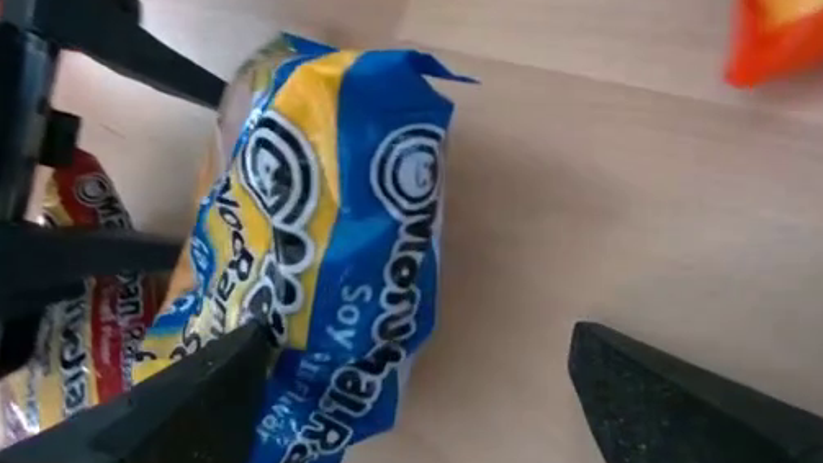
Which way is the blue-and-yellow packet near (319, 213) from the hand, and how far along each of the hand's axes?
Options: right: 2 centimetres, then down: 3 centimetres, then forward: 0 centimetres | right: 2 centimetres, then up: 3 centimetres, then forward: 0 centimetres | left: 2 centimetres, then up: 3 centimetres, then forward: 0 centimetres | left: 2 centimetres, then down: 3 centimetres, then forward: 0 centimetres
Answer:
left: 2 centimetres, then up: 3 centimetres, then forward: 0 centimetres
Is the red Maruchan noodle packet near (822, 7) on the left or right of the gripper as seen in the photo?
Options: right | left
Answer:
right
